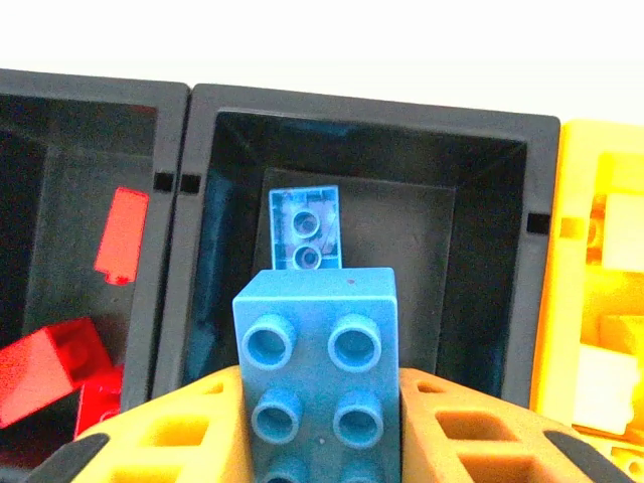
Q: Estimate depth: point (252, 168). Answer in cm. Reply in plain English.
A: The range from the camera to point (252, 168) is 18.0 cm.
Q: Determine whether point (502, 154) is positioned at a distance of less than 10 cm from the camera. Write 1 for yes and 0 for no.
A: 0
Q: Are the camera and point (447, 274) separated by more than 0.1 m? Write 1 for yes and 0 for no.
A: 1
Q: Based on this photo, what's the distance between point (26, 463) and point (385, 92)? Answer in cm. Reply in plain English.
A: The distance from point (26, 463) to point (385, 92) is 24.2 cm.
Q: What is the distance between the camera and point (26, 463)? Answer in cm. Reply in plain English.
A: From where the picture was taken, point (26, 463) is about 17.2 cm away.
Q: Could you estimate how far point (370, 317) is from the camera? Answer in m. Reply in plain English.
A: Looking through the camera, point (370, 317) is about 0.071 m away.
